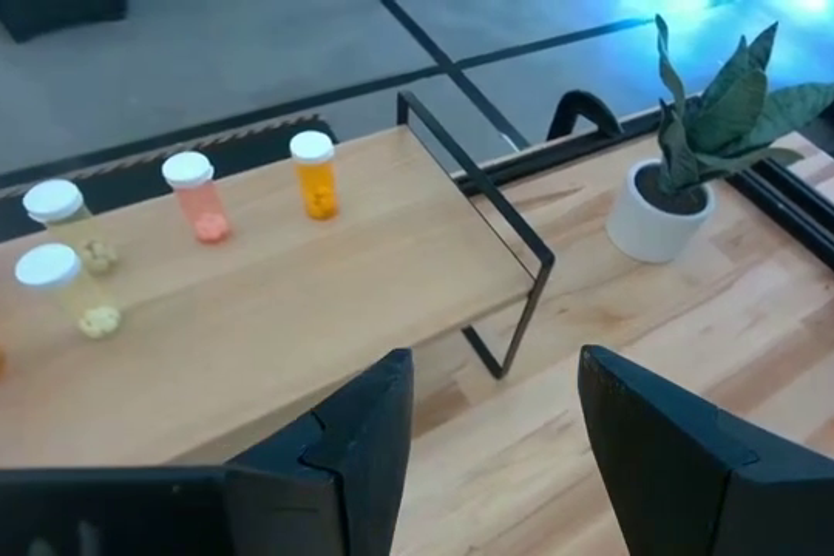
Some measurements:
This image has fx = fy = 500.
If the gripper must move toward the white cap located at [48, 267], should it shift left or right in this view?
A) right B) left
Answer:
B
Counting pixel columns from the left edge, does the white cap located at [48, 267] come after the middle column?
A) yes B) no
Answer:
B
